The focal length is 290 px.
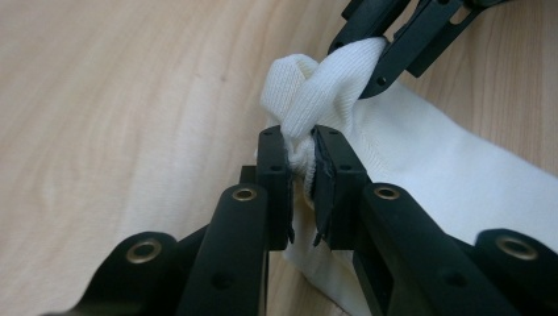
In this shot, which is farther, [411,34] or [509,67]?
[509,67]

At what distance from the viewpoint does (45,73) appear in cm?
14.3

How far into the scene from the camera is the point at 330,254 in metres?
0.111

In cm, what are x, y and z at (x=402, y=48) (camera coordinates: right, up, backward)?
(3.8, 3.4, -8.7)

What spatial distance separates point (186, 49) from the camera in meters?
0.151

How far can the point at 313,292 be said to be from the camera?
0.349 ft

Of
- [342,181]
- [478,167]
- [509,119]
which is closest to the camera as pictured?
[342,181]

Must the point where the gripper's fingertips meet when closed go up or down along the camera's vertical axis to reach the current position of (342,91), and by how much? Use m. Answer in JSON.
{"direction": "up", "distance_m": 0.029}

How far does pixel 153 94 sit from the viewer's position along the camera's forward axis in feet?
0.458

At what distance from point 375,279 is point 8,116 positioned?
0.171 m

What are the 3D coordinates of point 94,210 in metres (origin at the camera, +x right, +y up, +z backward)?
(-0.076, -0.021, -0.117)

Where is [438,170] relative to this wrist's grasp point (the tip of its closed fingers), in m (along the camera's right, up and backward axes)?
(0.054, 0.003, 0.000)

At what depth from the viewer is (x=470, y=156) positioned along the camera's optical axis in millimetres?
118

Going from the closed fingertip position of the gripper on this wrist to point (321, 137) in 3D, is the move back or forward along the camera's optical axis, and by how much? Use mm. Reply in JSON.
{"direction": "back", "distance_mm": 24}

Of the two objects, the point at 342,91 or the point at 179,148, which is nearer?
the point at 342,91

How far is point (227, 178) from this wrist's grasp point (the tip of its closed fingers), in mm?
33

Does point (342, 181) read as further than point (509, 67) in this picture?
No

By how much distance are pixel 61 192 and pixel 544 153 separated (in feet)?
0.704

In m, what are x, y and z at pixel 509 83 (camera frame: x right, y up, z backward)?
(0.119, 0.038, -0.146)

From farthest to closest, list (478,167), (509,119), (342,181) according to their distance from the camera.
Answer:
1. (509,119)
2. (478,167)
3. (342,181)

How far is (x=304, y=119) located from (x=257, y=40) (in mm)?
84

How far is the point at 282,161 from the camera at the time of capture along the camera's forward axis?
80 mm

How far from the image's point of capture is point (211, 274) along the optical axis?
50 millimetres

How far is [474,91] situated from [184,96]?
14.5 cm

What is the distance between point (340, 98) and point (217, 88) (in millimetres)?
71

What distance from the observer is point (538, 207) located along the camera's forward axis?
0.108 meters

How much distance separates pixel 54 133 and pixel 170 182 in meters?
0.061
